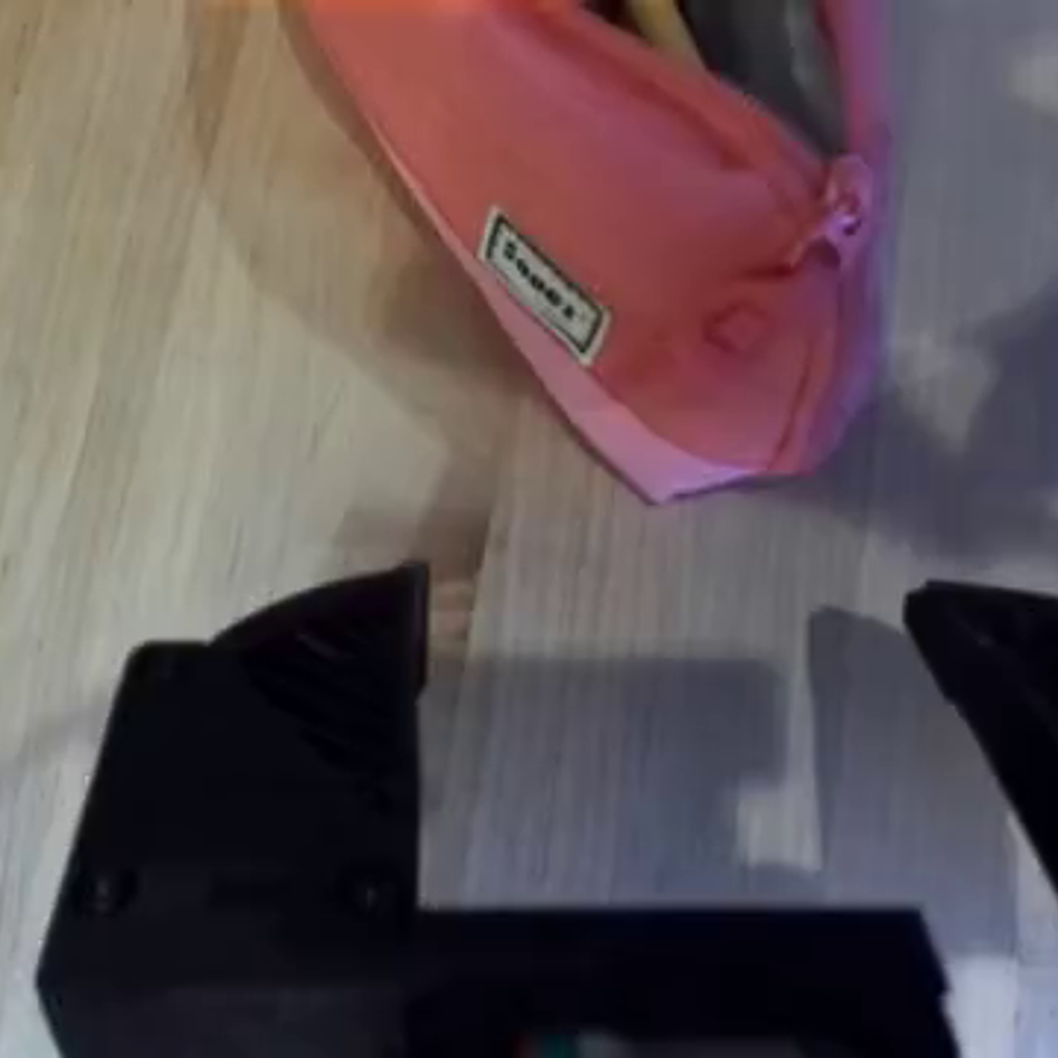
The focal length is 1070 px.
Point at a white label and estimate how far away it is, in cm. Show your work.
Position in the image: (559, 304)
Opposite edges: (486, 228), (602, 345)
Apparent size = sqrt((602 - 486)**2 + (345 - 228)**2) = 165 px
Physical size ~ 3.7 cm
Depth = focal length * physical size / apparent size = 1070 * 3.7 / 165 = 24.0 cm
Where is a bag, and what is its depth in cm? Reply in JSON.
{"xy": [656, 230], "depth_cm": 20.6}
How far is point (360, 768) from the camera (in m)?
0.145
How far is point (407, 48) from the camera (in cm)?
22.5
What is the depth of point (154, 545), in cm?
26.8
